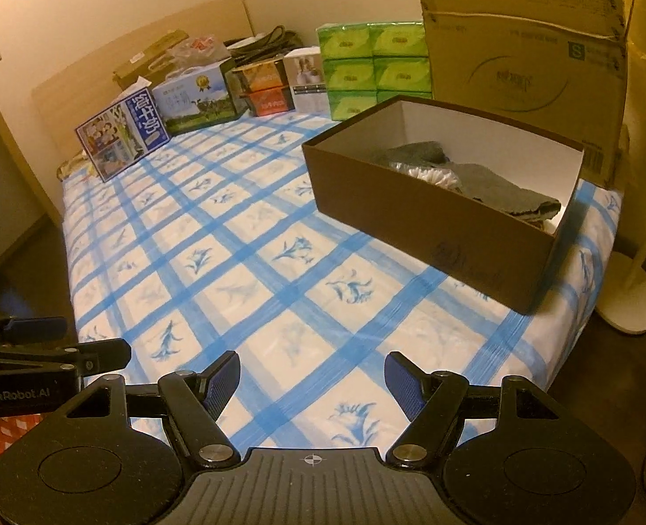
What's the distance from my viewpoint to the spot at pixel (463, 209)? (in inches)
12.0 inches.

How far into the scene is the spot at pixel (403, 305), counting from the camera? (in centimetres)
36.2 centimetres.

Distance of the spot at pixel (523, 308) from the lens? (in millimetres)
312 millimetres.

